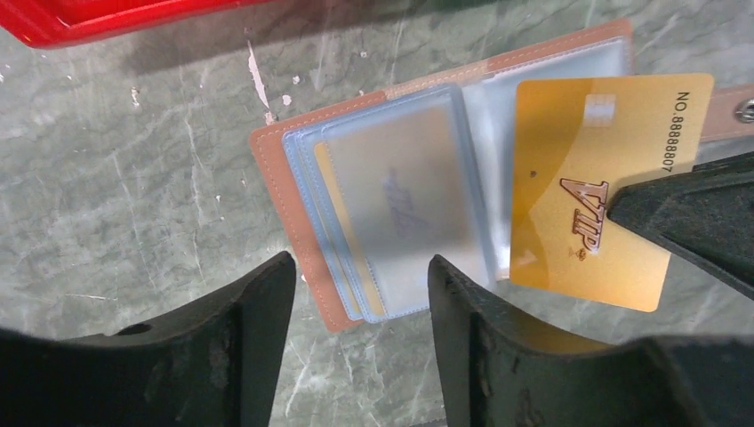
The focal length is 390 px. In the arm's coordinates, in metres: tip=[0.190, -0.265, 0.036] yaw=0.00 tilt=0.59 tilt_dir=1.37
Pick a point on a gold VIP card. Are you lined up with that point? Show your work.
Gold VIP card: at (608, 131)
Spot straight below the gripper: (356, 240)
Offset right in the picture ≈ 0.081 m
Offset up in the picture ≈ 0.052 m
Picture right, in the arm's axes = (cos(yaw), sin(yaw)) = (cos(0.00), sin(0.00)) = (1.000, 0.000)
Picture up, in the arm's axes = (-sin(yaw), cos(yaw)) = (0.000, 1.000)
Move = offset right × picture right + offset up × picture up = 0.081 × (1.000, 0.000) + 0.052 × (0.000, 1.000) = (0.081, 0.052) m
New position = tip + move = (0.190, -0.265) + (0.081, 0.052) = (0.271, -0.213) m
Length of the move = √(0.081² + 0.052²) = 0.096 m
Lined up (within 0.02 m)? 0.096 ≥ 0.02, so no
